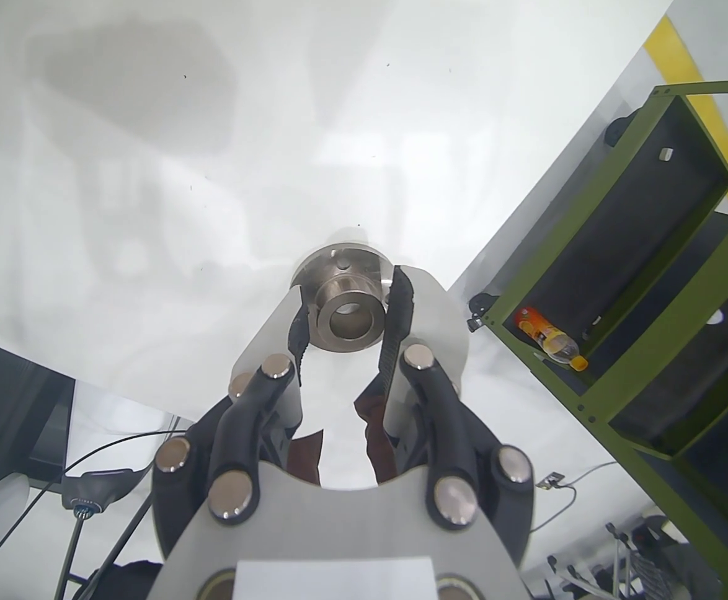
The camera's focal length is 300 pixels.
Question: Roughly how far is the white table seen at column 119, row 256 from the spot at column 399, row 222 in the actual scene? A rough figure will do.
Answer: about 12 cm

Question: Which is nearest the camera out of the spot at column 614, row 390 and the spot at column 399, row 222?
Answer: the spot at column 399, row 222

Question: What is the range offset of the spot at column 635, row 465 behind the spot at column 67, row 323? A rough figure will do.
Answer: about 33 cm

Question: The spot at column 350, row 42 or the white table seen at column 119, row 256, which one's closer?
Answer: the spot at column 350, row 42

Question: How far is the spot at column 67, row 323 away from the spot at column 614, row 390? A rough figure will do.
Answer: about 69 cm

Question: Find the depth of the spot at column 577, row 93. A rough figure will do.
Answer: about 12 cm

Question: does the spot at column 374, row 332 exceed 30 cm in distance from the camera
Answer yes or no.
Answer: no

